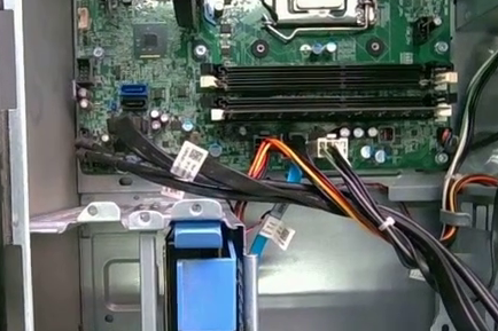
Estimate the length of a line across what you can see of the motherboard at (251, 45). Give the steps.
True span ≈ 24.3 cm
Edges: (75, 45), (449, 45)
Apparent span = 449 - 75 = 374 px
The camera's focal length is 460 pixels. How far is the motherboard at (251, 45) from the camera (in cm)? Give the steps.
Distance = focal length · true span / apparent span = 460 · 24.3 / 374 = 29.9 cm
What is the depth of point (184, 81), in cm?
29.5
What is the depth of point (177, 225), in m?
0.16
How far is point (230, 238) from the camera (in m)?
0.17
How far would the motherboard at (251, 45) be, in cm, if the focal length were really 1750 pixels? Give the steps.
Distance = focal length · true span / apparent span = 1750 · 24.3 / 374 = 113.7 cm
